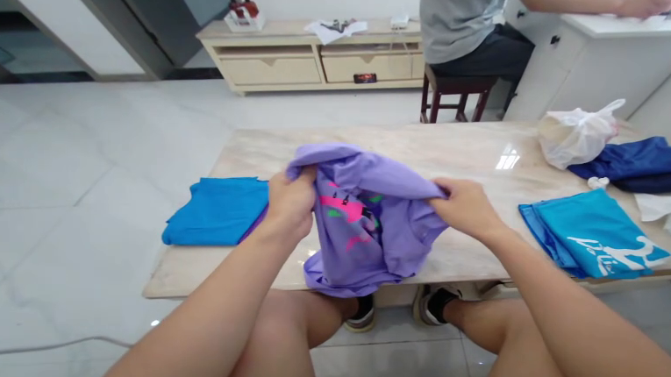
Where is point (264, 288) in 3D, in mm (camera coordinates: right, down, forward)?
(-76, 146, 302)

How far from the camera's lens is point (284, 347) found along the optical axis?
0.959 feet

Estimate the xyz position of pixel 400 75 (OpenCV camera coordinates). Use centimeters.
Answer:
(45.6, -98.2, 196.4)

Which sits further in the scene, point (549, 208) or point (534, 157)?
point (534, 157)

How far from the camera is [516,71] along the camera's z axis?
1.16 metres

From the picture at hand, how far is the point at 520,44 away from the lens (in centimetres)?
109.1

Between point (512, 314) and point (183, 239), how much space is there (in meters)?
0.67

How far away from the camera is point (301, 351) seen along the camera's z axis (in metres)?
0.31

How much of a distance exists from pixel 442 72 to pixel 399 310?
1.43 m

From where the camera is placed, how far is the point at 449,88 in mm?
1232

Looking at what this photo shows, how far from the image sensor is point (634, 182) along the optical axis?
539mm

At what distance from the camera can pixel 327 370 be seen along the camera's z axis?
0.75 meters

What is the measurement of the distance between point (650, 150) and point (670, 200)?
0.20 metres

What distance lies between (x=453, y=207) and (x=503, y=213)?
1.166 feet

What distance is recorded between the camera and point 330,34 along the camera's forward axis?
1.82 metres

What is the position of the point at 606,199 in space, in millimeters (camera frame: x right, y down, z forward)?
(600, 24, 495)

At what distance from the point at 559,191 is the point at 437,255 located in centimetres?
42.4

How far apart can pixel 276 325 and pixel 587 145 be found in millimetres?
826

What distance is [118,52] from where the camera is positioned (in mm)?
2584
